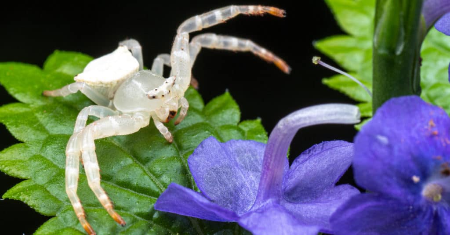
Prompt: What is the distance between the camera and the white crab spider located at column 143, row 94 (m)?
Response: Roughly 0.046 m

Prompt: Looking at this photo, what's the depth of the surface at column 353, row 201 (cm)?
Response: Roughly 2.9 cm

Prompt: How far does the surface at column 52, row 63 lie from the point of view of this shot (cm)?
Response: Roughly 4.7 cm

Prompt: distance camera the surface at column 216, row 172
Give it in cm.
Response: Roughly 3.6 cm

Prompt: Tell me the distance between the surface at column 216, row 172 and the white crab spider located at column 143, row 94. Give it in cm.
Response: Roughly 1.1 cm

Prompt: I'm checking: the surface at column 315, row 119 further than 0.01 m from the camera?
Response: Yes

